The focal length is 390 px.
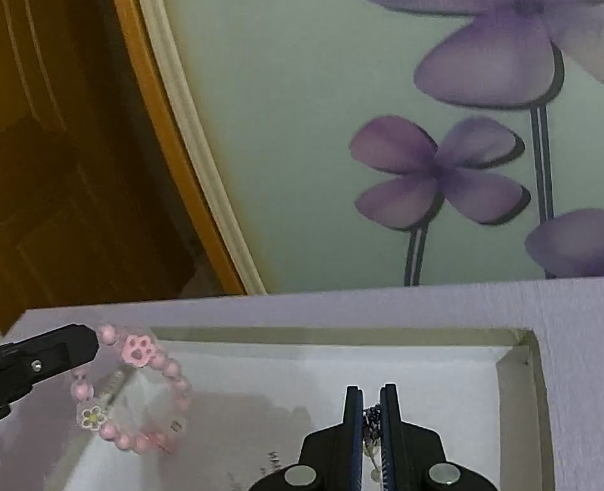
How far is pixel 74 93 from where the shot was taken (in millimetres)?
1408

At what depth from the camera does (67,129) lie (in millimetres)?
1377

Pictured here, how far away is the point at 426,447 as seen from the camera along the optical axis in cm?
8.3

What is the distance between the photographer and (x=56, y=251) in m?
1.30

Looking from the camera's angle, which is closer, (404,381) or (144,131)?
(404,381)

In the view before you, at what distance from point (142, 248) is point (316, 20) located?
60.87 inches

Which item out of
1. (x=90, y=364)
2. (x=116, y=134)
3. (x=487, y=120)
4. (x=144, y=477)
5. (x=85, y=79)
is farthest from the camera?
(x=116, y=134)

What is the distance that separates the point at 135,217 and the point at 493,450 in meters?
1.86

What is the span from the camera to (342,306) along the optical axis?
304mm

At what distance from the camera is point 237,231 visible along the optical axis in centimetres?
73.4

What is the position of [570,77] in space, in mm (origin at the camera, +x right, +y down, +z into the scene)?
(356, -253, 419)

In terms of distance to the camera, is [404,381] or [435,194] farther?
[435,194]

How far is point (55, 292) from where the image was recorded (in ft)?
4.21

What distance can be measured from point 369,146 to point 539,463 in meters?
0.51

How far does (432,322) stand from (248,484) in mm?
162

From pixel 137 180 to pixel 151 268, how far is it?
43.9cm

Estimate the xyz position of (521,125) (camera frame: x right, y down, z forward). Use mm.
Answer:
(305, -183, 485)

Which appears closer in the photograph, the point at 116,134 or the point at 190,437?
the point at 190,437

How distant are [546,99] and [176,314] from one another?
542 mm

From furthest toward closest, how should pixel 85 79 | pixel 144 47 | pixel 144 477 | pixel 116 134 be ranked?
1. pixel 116 134
2. pixel 85 79
3. pixel 144 47
4. pixel 144 477

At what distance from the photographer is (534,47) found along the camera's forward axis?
419mm

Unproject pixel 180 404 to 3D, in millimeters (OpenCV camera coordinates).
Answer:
(-90, 108, 254)

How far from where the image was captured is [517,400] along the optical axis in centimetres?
17.7
